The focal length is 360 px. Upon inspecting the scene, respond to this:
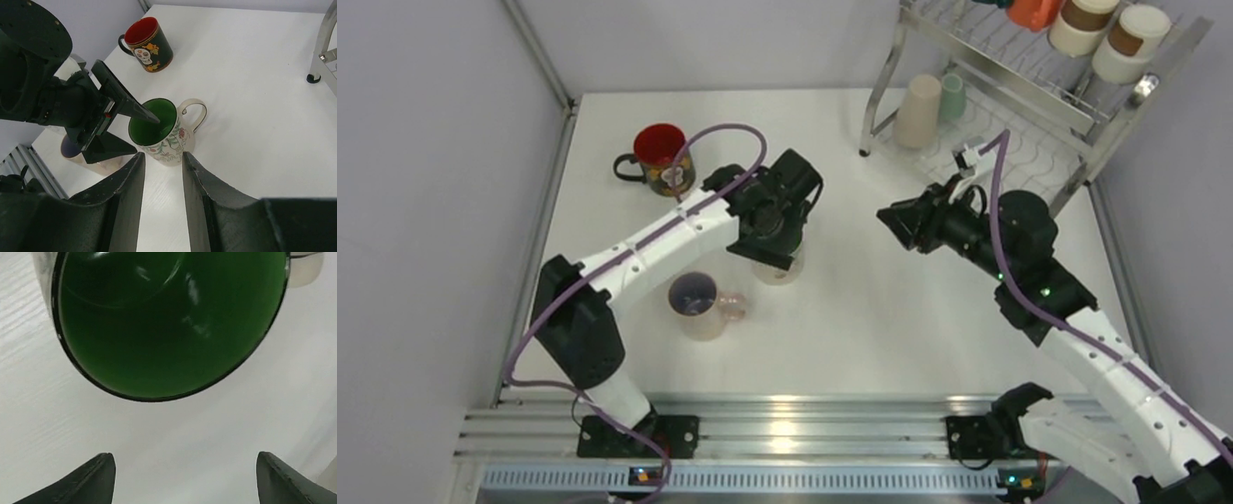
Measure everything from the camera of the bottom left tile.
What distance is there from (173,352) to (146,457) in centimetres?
18.0

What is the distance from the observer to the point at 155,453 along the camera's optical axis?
35.4cm

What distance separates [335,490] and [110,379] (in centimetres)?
34.6

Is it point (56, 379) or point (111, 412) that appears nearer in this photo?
point (56, 379)

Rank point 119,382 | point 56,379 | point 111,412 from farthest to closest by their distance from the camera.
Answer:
1. point 111,412
2. point 56,379
3. point 119,382

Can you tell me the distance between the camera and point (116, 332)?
0.715 ft

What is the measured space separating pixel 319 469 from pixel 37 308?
0.442 meters

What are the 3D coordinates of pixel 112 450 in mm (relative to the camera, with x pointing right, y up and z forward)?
(-52, -67, 330)

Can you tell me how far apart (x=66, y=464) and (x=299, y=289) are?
253 mm

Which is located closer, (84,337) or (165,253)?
(84,337)

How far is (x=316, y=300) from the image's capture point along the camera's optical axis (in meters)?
0.320

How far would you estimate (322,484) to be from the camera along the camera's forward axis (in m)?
0.411

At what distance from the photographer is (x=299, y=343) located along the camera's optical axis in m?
0.342

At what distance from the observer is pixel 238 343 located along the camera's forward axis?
0.179 m

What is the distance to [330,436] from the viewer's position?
0.461 meters

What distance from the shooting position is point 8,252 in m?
0.215

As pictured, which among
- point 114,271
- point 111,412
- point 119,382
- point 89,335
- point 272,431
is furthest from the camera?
point 272,431

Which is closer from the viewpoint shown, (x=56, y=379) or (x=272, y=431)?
(x=56, y=379)

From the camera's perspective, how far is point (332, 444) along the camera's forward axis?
47.4cm

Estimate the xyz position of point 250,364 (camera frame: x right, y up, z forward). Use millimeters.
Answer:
(77, 12, 333)

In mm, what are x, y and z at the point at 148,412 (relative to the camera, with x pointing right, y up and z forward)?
(-18, -32, 321)

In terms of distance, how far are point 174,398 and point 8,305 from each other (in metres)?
0.129

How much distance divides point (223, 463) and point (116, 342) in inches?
9.82
